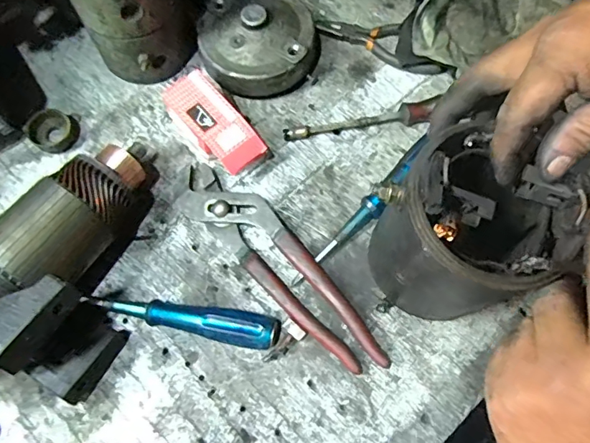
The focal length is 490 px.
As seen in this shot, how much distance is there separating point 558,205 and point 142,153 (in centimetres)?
32.9

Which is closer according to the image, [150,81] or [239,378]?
[239,378]

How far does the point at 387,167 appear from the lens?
461 millimetres

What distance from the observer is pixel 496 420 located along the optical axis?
280 millimetres

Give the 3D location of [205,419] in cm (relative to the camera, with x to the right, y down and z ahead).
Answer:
(-7.1, 15.7, 38.9)

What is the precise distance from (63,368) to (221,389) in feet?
0.397

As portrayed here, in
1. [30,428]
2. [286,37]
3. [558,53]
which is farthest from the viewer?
[286,37]

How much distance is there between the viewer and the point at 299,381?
400 millimetres

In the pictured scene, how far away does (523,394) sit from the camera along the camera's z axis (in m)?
0.263

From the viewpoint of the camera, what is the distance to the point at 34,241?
13.84 inches

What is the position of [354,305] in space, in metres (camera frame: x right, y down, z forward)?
(0.051, 0.073, 0.419)

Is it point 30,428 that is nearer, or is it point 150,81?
point 30,428

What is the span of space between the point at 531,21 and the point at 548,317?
365mm

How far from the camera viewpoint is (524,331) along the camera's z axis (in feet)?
0.940

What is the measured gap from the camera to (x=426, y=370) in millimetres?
405

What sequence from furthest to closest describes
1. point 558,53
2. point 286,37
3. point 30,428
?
point 286,37, point 30,428, point 558,53

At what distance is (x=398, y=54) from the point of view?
19.17 inches

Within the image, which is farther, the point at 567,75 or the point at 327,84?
the point at 327,84

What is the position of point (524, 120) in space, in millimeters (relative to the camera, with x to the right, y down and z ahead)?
(128, -56, 272)

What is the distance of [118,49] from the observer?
0.430 metres

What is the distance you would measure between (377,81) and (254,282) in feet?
0.776

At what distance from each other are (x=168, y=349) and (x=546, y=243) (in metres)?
0.297
